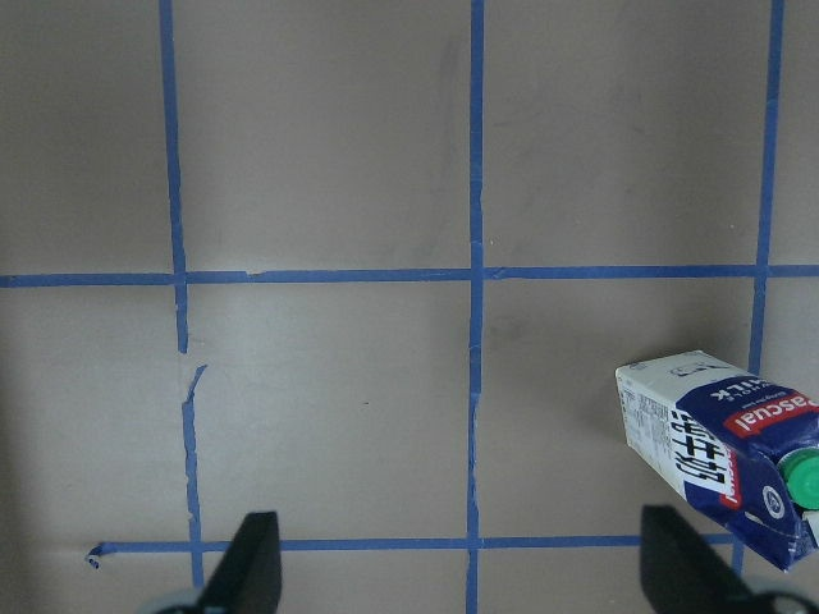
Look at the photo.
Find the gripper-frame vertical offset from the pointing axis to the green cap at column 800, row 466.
down by 1.7in
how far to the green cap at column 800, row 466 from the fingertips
10.1in
